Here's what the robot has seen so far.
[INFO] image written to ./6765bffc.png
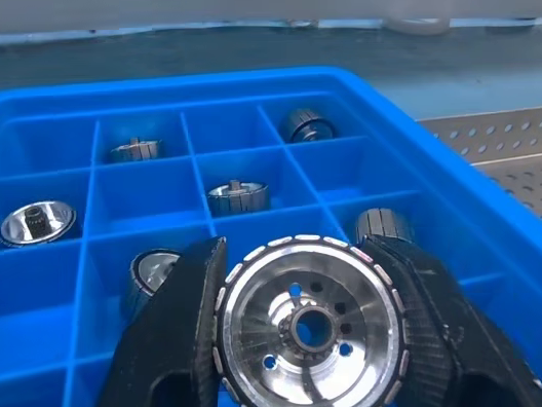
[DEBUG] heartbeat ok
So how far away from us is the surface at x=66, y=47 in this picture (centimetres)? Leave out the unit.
49.8
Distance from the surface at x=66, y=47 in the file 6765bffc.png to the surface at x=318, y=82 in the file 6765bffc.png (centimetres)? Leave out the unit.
38.8
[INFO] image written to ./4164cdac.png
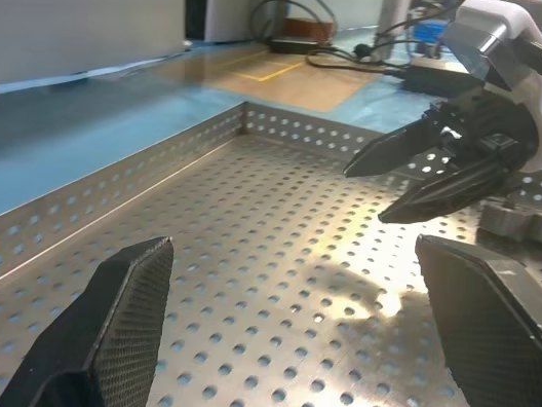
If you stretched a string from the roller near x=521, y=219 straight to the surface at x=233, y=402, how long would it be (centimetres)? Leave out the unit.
26.3
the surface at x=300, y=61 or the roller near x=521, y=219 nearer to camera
roller near x=521, y=219
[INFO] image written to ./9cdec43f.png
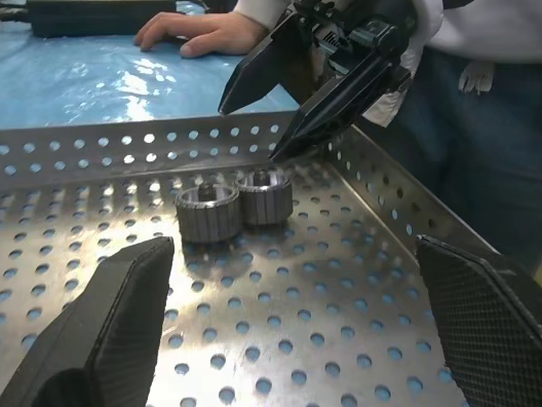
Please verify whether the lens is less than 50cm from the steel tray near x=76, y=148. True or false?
True.
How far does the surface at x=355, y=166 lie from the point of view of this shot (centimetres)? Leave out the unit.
27.5
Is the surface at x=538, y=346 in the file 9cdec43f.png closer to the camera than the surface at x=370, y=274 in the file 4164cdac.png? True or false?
True.
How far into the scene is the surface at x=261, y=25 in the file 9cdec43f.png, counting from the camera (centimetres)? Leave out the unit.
51.8
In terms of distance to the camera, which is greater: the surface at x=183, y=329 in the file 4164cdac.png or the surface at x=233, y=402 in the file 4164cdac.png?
surface at x=183, y=329 in the file 4164cdac.png
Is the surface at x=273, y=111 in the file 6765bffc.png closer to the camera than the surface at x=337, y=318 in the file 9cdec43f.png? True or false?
False.
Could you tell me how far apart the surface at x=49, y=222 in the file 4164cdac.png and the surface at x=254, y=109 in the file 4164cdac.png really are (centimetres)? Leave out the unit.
28.0
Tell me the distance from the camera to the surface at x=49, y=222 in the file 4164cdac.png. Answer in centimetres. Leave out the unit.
26.8
